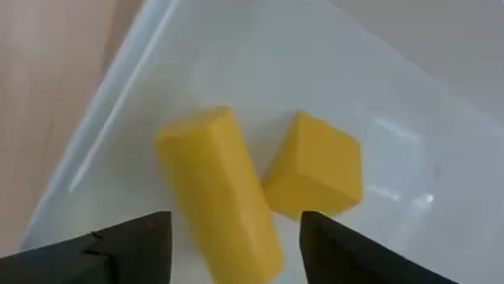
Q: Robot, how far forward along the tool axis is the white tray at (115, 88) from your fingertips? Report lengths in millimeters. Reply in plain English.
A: Around 57 mm forward.
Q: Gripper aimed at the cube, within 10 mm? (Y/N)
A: N
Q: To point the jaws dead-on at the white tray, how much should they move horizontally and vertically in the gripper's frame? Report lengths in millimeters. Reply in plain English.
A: Roughly 45 mm left and 31 mm up.
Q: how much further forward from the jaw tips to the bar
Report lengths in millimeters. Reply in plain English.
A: That'd be 24 mm.
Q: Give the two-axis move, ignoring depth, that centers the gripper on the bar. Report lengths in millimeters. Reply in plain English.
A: Needs 6 mm left and 2 mm up to point at the bar.
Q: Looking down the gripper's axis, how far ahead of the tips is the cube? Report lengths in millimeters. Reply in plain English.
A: 44 mm or so.
